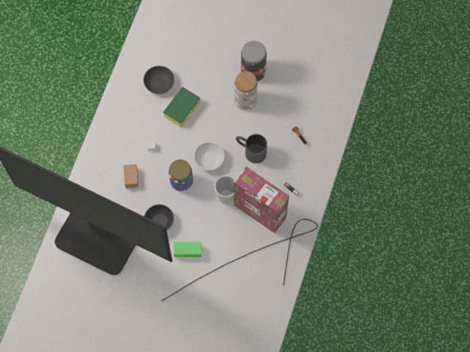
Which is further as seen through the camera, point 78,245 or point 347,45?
point 347,45

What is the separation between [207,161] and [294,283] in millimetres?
451

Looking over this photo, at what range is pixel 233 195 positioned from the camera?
314.2cm

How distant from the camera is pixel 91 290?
3133mm

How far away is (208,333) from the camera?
3.089 m

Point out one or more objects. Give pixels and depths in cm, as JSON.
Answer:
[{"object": "box", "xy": [260, 199], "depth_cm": 301.0}, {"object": "bowl", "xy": [158, 79], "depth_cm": 335.8}]

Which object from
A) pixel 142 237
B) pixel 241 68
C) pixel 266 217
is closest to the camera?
pixel 142 237

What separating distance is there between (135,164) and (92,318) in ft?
1.543

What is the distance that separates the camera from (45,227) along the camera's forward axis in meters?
4.029

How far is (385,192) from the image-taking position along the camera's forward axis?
407.3 centimetres

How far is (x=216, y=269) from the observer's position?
314.9 cm

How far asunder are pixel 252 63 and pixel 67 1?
137.9cm

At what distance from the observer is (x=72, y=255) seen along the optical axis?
10.373 feet

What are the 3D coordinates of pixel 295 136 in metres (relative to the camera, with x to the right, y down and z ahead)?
(0.183, -0.121, 3.296)

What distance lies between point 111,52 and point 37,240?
806mm

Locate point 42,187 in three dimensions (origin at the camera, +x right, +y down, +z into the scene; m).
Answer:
(-0.521, 0.031, 2.950)

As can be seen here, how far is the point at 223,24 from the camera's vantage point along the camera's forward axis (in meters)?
3.427

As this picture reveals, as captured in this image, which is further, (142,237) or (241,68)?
(241,68)
